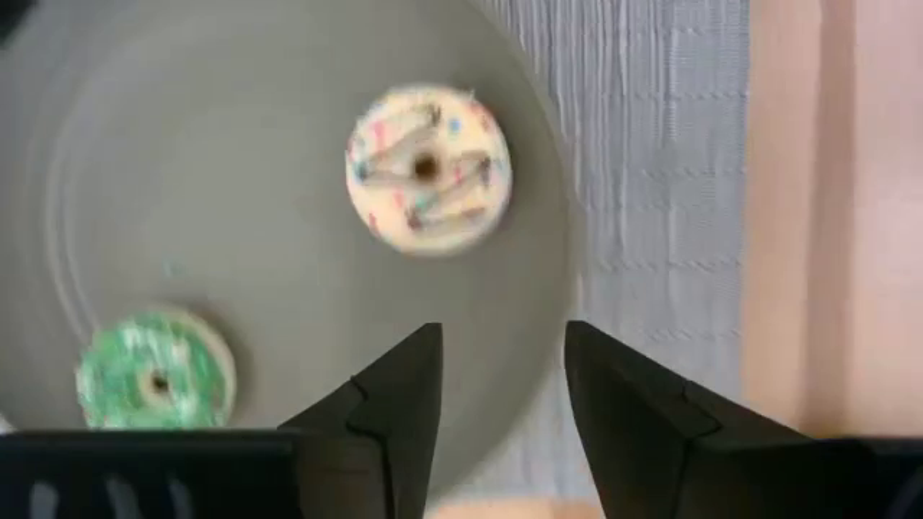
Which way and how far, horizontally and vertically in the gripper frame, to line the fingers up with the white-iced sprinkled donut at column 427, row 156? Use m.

0.021 m left, 0.039 m up.

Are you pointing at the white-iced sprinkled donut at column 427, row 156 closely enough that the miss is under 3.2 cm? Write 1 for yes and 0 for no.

0

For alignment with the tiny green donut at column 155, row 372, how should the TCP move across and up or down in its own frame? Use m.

0.110 m left, 0.029 m down.

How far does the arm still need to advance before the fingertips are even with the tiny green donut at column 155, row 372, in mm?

32 mm.

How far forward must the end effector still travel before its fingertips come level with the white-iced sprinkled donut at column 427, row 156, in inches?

1.6 in.

